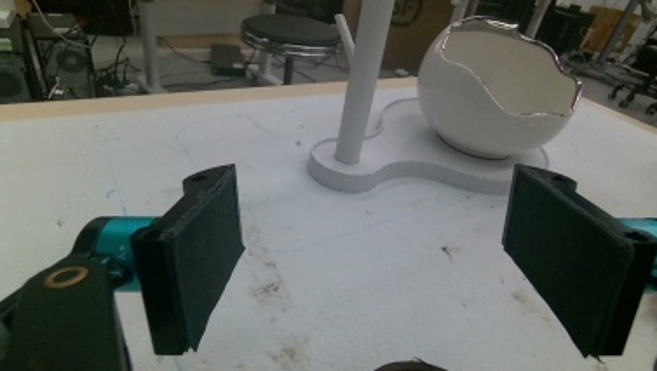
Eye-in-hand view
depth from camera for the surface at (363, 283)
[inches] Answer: 8.5
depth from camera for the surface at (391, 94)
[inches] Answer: 18.4
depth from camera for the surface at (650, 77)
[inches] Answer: 119.7
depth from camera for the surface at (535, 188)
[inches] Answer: 3.5
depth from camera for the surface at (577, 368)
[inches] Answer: 7.5
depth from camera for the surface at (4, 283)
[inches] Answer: 7.2
